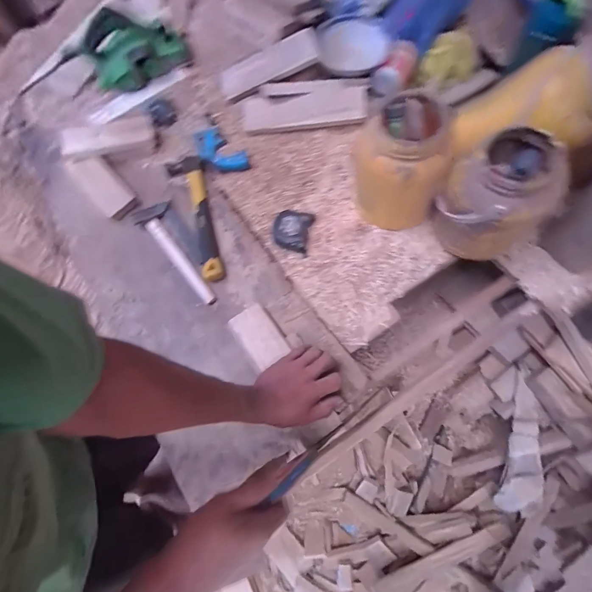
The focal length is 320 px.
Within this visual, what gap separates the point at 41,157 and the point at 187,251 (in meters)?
0.572

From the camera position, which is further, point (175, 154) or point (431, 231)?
point (175, 154)

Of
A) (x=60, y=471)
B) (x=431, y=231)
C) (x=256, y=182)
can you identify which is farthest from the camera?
(x=256, y=182)

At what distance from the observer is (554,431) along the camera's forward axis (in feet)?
2.713

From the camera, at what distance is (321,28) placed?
2.387ft

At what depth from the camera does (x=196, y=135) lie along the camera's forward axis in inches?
30.13

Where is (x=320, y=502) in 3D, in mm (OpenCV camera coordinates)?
(78, 647, 990)

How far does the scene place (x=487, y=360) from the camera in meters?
0.887

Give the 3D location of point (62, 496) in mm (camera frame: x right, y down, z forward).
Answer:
(-338, 291, 458)

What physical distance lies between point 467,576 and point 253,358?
3.170ft

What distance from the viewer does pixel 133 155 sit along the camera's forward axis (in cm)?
75.4

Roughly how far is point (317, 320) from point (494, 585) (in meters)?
0.952

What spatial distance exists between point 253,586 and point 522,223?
51.33 inches

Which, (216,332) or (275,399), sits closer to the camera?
(275,399)

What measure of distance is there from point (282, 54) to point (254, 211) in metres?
0.374

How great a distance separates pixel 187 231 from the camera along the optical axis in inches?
26.74

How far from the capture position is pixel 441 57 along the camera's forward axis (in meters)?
0.689

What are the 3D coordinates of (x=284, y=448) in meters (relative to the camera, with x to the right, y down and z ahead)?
(-0.020, 0.257, 0.532)

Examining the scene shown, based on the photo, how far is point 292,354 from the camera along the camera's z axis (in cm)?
53.1

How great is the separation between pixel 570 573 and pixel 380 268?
0.891 m

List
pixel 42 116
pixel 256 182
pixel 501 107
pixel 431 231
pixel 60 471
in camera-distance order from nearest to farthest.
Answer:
1. pixel 60 471
2. pixel 501 107
3. pixel 431 231
4. pixel 256 182
5. pixel 42 116

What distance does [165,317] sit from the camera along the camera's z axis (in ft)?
2.048

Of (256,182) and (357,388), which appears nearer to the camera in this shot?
(357,388)
